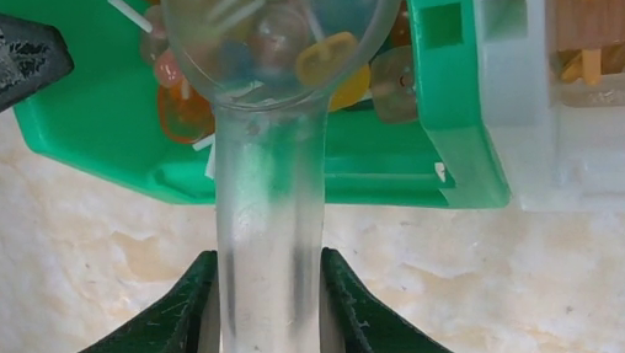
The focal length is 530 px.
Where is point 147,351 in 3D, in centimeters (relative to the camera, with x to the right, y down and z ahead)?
(-2.5, 2.6, 7.7)

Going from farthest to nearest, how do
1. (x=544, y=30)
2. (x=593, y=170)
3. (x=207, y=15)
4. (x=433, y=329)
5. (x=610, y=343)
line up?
(x=433, y=329) > (x=610, y=343) > (x=207, y=15) > (x=593, y=170) > (x=544, y=30)

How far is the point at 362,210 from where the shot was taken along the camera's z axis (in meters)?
0.202

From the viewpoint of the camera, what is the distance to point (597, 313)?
0.181m

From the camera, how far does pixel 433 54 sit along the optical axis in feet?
0.300

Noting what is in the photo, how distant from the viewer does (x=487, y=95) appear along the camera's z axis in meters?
0.091

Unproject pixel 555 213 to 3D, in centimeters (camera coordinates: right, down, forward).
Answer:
(7.8, 1.2, 17.3)

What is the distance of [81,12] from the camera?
0.496 feet

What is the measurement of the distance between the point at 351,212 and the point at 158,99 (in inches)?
3.24

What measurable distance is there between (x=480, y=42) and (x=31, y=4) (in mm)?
118

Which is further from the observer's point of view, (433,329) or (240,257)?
(433,329)

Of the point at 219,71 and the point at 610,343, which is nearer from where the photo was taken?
the point at 219,71

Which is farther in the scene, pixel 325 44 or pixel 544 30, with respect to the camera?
pixel 325 44

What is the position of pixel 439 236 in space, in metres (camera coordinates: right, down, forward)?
(0.045, 0.022, 0.193)

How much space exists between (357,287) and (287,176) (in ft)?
0.112

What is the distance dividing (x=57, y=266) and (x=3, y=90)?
0.203 meters

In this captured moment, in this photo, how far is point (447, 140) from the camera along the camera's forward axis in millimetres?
103

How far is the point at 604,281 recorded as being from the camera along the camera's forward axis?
6.91 inches

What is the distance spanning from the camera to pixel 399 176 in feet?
0.487

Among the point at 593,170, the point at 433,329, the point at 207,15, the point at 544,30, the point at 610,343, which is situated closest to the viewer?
the point at 544,30

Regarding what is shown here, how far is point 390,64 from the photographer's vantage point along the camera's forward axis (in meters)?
0.146

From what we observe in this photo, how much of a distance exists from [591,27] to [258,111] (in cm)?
8.0

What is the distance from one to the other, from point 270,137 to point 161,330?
0.194 feet
